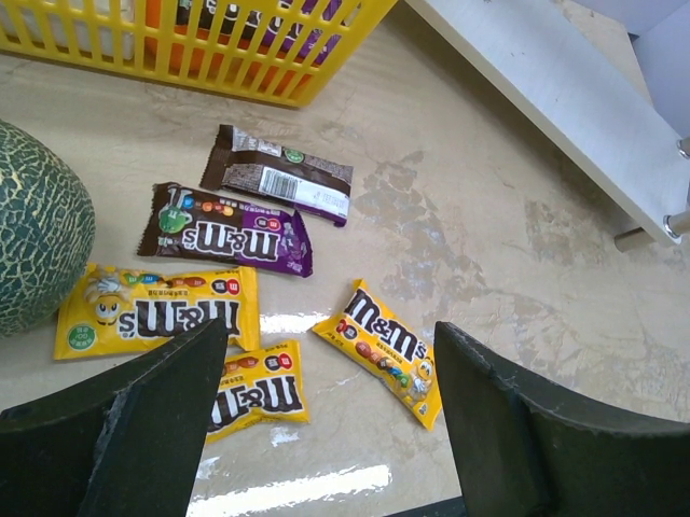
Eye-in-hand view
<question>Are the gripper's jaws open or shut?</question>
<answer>Open</answer>
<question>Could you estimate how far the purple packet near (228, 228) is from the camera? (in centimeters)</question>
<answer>The purple packet near (228, 228) sits about 32.1 cm away.</answer>
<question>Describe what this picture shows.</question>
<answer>A dark gripper points down at several M&M's packets on a shiny beige surface, with a yellow basket and a green netted-skin melon nearby.</answer>
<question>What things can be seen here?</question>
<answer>Yellow and brown candy packets, a green melon, a yellow plastic basket with things in it, a pale board with metal legs, and two black gripper fingers.</answer>
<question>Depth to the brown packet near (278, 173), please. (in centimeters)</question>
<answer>Somewhere near 35.3 cm.</answer>
